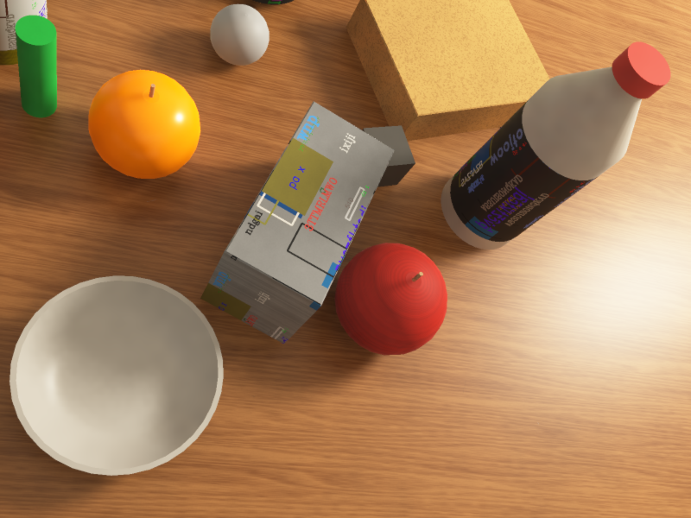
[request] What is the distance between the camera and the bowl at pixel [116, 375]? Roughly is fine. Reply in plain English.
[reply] From where the picture was taken, the bowl at pixel [116, 375] is about 15 in away.
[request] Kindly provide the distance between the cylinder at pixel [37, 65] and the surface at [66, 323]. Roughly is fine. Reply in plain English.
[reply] The direct distance between the cylinder at pixel [37, 65] and the surface at [66, 323] works out to 6 in.
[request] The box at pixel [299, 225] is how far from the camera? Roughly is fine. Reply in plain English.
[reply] In this image, the depth of the box at pixel [299, 225] is roughly 15 in.
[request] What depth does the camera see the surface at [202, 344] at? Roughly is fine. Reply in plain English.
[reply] Measured from the camera, the surface at [202, 344] is 16 in away.
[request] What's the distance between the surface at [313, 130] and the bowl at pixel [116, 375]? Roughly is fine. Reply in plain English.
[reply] The Euclidean distance from the surface at [313, 130] to the bowl at pixel [116, 375] measures 7 in.
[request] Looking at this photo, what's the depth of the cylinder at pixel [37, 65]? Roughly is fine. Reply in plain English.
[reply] The distance from the camera to the cylinder at pixel [37, 65] comes out to 16 in.
